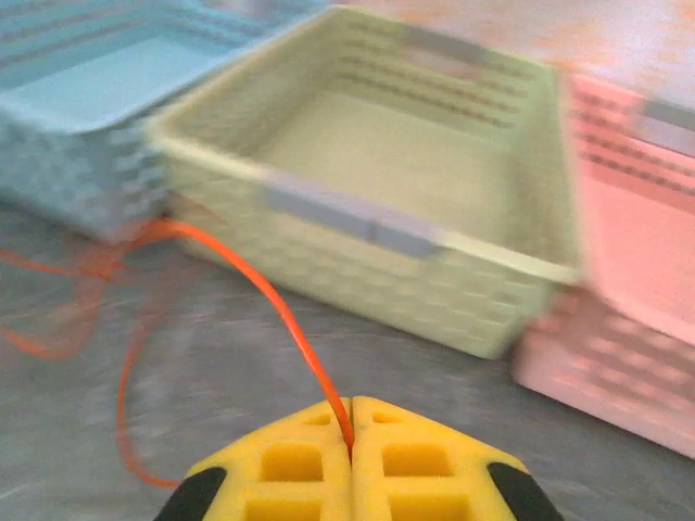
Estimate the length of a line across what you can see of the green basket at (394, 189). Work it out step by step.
Physical span ≈ 20.6 cm
Edge pixels: (187, 96), (576, 234)
Apparent span = √((576 − 187)² + (234 − 96)²) = 413 px
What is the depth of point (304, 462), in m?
0.072
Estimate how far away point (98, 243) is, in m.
0.249
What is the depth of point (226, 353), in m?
0.214
